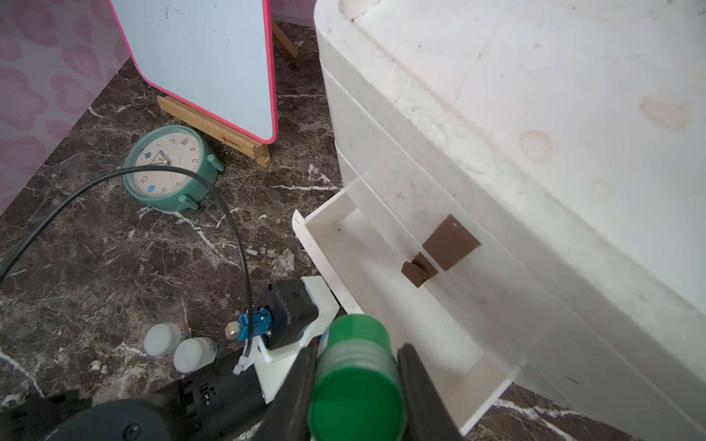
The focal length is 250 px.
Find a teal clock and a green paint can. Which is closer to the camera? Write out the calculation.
Teal clock: pixel (173, 146), depth ≈ 38.3 cm
Green paint can: pixel (356, 409), depth ≈ 7.2 cm
Comparison: 7.2 < 38.3
Closer to the camera: green paint can
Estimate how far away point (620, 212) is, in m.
0.096
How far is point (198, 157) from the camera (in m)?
0.374
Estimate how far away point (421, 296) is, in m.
0.315
